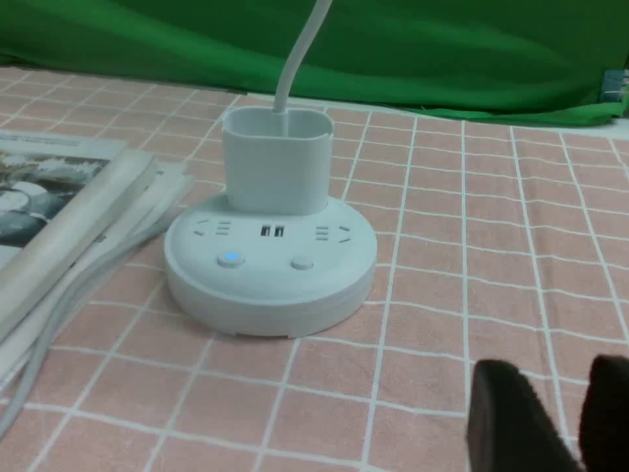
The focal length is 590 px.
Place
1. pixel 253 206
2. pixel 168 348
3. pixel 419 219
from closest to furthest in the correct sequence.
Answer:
pixel 168 348 → pixel 253 206 → pixel 419 219

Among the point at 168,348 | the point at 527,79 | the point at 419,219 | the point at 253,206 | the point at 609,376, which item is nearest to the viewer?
the point at 609,376

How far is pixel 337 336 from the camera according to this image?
13.50 inches

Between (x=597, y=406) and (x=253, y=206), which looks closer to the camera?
(x=597, y=406)

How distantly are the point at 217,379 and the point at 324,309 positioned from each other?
70mm

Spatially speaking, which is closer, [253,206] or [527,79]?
[253,206]

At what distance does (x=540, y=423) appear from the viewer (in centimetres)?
8.6

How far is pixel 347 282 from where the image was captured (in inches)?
13.57

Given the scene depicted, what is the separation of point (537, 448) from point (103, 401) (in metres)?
0.26

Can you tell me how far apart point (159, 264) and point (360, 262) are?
0.13m

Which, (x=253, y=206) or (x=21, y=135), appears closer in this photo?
(x=253, y=206)

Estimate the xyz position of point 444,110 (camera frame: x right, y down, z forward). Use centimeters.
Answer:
(13.7, -13.2, 62.5)

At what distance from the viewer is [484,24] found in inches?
23.17

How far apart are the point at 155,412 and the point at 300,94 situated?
1.443 ft

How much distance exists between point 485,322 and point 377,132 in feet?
0.91

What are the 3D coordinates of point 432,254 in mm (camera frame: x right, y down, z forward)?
(82, 13, 413)

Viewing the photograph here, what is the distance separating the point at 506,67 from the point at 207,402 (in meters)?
0.47

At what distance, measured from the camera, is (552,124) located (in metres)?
0.61

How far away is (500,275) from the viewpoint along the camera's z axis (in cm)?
39.7

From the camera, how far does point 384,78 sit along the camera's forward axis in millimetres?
636

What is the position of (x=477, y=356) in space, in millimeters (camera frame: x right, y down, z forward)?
(92, 68, 332)

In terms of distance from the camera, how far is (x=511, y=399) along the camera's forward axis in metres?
0.09

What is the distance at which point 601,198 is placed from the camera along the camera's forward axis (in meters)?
0.49
